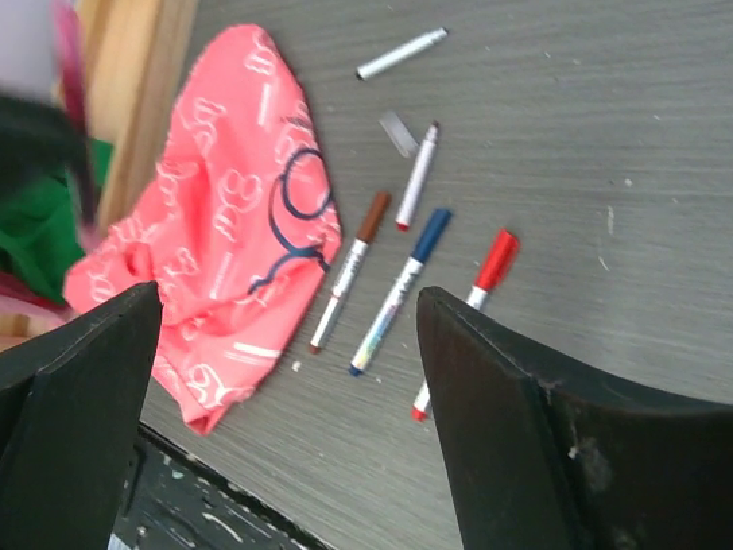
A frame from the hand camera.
Operator: To slide the pink patterned cloth at [235, 229] toward the centre of the photo, which side of it should I push, left or right?
Robot: left
Operator: Turned upside down, would this picture show the red pen cap at [507, 246] on the gripper's left?
Robot: yes
